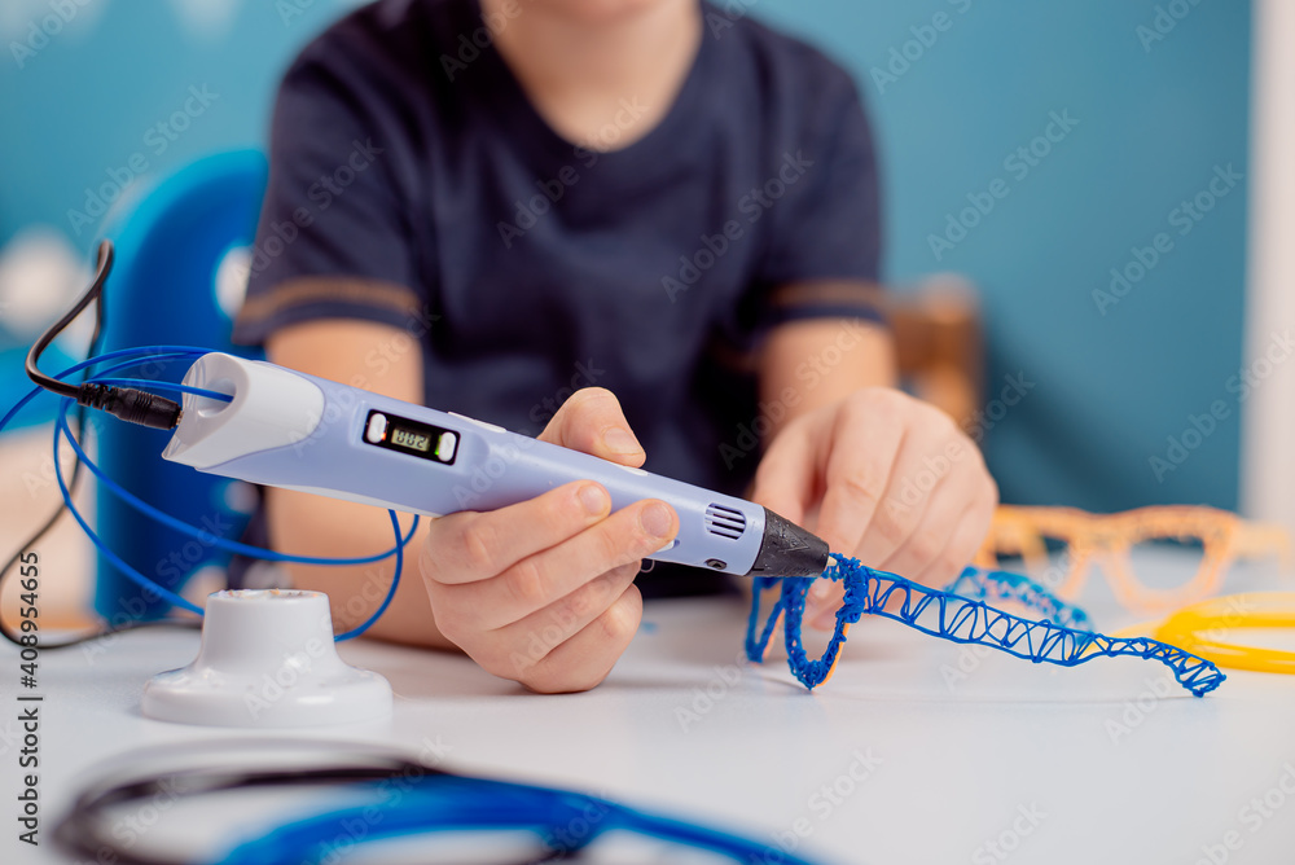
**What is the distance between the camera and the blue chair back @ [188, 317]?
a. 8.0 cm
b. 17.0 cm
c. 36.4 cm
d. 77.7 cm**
d. 77.7 cm

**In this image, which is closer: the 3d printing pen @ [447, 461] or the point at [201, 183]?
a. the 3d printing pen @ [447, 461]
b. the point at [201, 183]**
a. the 3d printing pen @ [447, 461]

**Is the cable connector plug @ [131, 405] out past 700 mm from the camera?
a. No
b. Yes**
a. No

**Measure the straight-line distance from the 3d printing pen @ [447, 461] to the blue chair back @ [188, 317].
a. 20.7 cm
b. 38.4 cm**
b. 38.4 cm

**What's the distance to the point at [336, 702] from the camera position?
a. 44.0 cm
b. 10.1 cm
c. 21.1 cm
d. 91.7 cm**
a. 44.0 cm

